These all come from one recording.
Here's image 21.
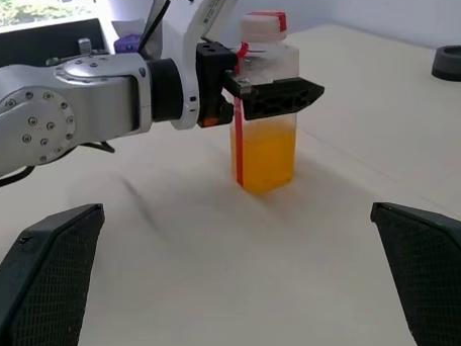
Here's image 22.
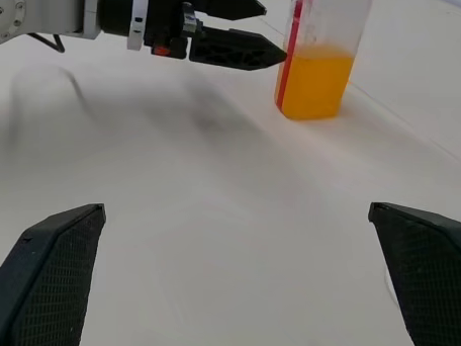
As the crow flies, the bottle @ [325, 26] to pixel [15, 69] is twenty-nine centimetres.
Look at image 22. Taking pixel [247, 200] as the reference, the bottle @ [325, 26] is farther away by five centimetres.
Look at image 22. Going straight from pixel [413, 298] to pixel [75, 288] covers seven centimetres.
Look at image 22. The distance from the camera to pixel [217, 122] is thirty-four centimetres.
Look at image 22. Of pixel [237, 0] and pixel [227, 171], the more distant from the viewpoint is pixel [237, 0].
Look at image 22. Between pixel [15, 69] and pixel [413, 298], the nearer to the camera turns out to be pixel [413, 298].
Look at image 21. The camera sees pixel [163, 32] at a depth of thirty-one centimetres.
